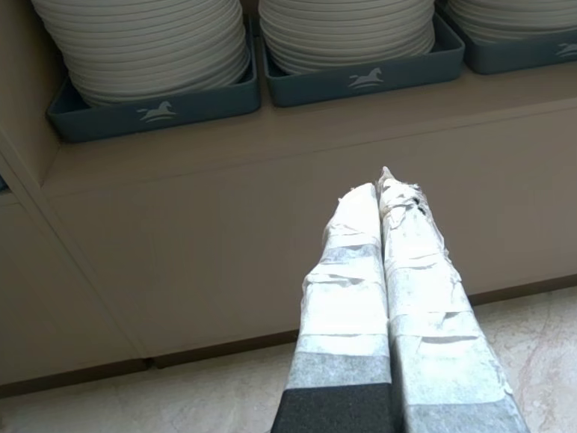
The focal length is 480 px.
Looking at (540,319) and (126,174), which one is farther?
(540,319)

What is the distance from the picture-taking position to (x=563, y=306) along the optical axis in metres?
0.770

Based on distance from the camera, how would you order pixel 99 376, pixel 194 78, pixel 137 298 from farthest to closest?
pixel 99 376
pixel 137 298
pixel 194 78

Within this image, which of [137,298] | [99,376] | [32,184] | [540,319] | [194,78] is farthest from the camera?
[99,376]

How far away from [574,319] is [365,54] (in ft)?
1.851

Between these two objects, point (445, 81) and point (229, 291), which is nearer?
point (445, 81)

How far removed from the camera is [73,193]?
0.580 m

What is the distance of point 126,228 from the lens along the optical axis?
2.041ft

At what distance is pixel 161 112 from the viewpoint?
0.613 metres

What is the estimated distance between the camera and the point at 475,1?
1.994 feet

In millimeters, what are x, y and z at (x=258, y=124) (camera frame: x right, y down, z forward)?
(-36, -115, 604)

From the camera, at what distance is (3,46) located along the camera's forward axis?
0.550 meters

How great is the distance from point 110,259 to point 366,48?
430 millimetres

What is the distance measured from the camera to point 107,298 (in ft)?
2.297

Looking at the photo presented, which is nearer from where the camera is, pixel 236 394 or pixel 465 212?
pixel 465 212

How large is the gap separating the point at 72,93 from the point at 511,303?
753 millimetres

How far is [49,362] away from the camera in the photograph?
78.5 centimetres

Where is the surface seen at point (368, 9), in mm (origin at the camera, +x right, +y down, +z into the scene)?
(96, -245, 558)

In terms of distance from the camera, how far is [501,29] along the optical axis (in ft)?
1.985

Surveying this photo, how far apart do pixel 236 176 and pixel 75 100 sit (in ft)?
0.812

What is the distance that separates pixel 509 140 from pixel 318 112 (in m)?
0.246

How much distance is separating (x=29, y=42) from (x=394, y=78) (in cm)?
44.5

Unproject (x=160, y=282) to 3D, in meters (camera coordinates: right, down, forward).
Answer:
(-0.178, 0.093, 0.691)
